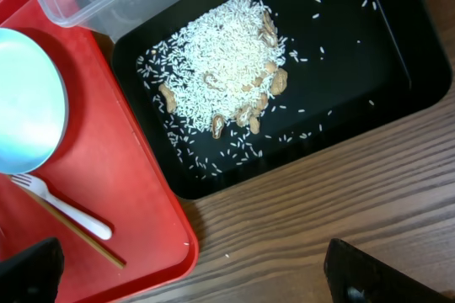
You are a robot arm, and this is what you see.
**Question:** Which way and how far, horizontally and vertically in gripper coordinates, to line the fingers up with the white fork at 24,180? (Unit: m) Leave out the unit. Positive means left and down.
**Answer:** 0.237, 0.123

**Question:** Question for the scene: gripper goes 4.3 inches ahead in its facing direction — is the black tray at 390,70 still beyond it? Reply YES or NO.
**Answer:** YES

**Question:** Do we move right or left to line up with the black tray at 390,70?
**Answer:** right

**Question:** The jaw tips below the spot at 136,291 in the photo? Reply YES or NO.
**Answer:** NO

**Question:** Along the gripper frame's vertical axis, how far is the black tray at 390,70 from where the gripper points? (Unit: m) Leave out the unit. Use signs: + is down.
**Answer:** -0.033

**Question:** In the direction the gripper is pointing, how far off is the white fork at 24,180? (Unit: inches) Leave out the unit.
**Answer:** 10.0

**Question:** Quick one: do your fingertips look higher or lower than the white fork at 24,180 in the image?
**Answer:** lower

